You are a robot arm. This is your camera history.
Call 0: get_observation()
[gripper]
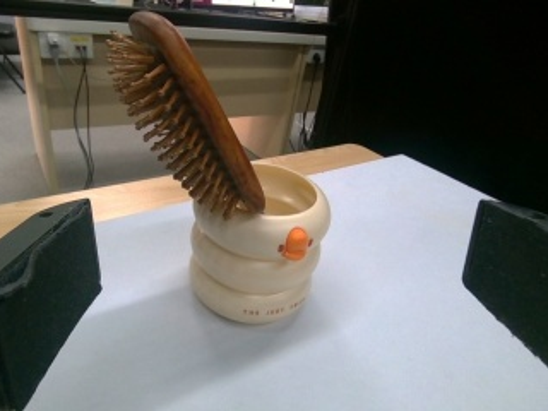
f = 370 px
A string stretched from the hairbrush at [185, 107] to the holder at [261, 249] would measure 106 millimetres.
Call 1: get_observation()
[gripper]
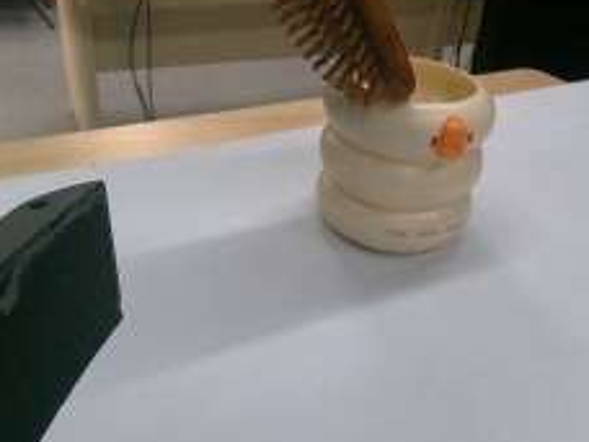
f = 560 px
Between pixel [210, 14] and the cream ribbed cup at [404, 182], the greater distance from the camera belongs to pixel [210, 14].
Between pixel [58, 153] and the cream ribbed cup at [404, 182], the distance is 303 millimetres.
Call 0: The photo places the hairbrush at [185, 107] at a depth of 185 millimetres.
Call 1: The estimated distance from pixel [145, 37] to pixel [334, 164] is 1347 millimetres.
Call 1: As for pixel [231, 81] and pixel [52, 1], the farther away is pixel [52, 1].
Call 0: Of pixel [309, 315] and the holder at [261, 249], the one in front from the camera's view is the holder at [261, 249].
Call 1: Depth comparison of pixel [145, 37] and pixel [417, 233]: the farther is pixel [145, 37].
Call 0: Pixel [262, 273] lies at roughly 259 millimetres from the camera.
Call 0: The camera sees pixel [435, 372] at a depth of 288 millimetres.
